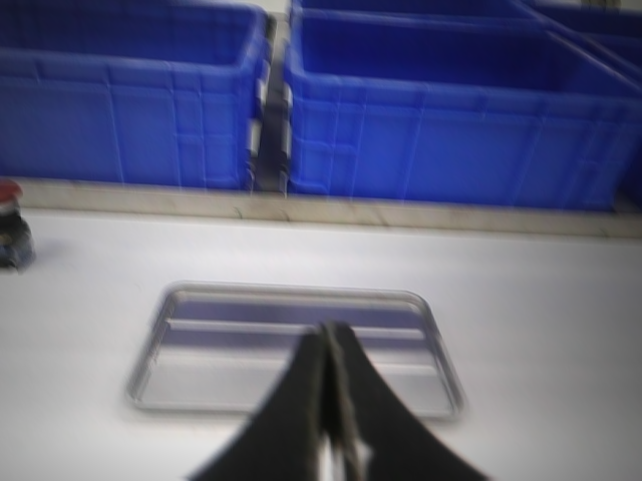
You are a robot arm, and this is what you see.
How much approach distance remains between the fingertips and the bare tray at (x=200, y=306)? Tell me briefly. Roughly 0.275 m.
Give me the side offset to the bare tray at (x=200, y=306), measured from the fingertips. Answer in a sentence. It's 0.104 m to the left.
